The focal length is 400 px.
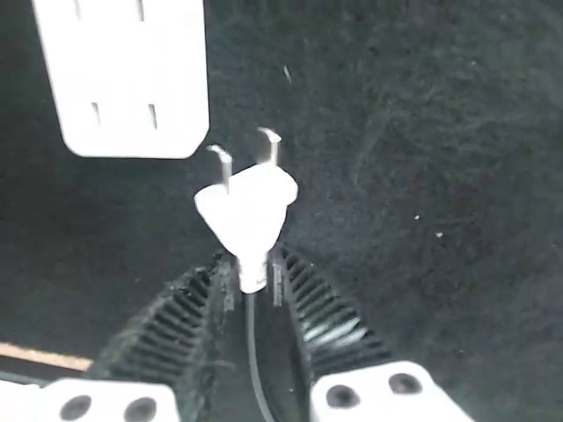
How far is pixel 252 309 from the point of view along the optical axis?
0.127 metres

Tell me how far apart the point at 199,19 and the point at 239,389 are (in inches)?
4.76

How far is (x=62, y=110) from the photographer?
8.4 centimetres

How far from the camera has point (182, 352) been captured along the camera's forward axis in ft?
0.282

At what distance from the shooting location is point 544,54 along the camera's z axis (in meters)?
0.098

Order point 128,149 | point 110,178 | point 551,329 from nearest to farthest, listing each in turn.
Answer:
point 128,149 < point 110,178 < point 551,329

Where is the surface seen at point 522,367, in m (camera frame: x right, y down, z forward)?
(0.087, 0.057, 0.141)

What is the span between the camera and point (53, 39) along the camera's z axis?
78 mm

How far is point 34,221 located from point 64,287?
2.3 cm

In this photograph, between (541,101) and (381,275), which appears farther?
(381,275)

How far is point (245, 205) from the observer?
0.107 meters

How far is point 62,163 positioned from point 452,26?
10.5 centimetres

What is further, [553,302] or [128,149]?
[553,302]

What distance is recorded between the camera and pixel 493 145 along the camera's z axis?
107 millimetres

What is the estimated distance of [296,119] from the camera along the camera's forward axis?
104 millimetres

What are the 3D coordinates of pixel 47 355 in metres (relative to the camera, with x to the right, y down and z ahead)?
(-0.078, 0.050, 0.135)

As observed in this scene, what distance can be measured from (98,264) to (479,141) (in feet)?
0.375

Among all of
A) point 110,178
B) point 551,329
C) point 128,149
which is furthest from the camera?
point 551,329

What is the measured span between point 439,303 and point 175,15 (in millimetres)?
112

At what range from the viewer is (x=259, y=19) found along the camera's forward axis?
0.094 meters

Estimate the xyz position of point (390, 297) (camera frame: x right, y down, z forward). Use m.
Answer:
(0.036, 0.029, 0.128)

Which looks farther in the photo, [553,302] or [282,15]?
[553,302]

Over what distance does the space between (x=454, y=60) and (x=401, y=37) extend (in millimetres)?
15
